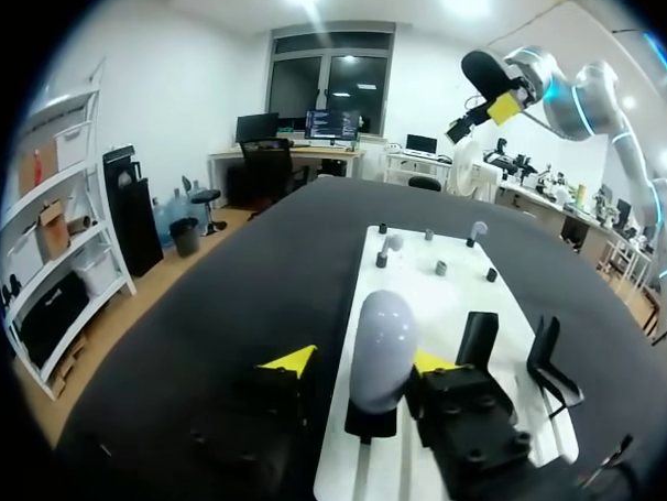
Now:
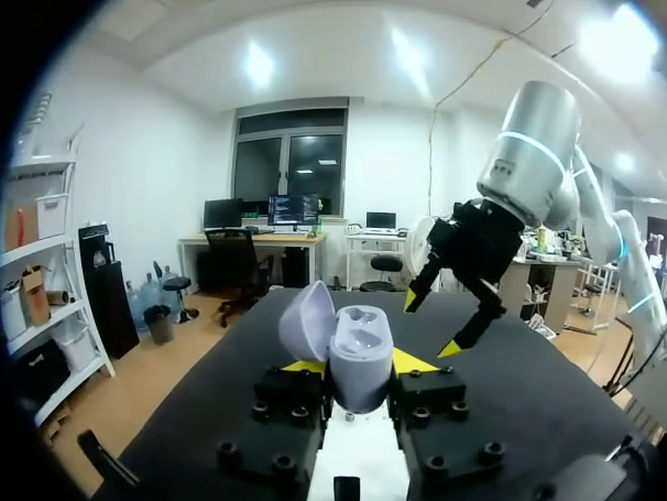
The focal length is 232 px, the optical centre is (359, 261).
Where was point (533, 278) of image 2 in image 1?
[566, 230]
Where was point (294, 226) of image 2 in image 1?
[331, 140]
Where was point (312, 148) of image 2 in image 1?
[353, 68]
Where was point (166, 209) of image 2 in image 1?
[197, 126]
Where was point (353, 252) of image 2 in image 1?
[391, 170]
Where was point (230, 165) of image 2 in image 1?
[265, 83]
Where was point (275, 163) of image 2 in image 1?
[314, 81]
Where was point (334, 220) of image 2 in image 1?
[372, 139]
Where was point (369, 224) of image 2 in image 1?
[409, 145]
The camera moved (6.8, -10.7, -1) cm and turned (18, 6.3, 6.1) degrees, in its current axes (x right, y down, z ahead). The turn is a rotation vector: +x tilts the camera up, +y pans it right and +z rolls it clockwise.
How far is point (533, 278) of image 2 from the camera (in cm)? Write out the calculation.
Same point in image 1: (566, 230)
Lens distortion: too large to triangulate
Estimated depth ≈ 152.0 cm
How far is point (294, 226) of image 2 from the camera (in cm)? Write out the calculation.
Same point in image 1: (331, 140)
Lens distortion: too large to triangulate
Estimated depth ≈ 249.8 cm
